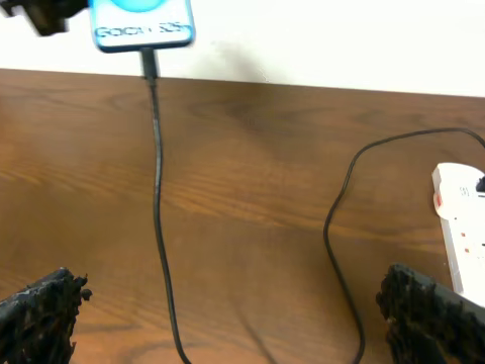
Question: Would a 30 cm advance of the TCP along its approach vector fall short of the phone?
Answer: No.

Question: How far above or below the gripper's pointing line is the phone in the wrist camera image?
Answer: Up by 7.6 cm.

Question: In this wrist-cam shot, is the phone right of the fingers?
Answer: No.

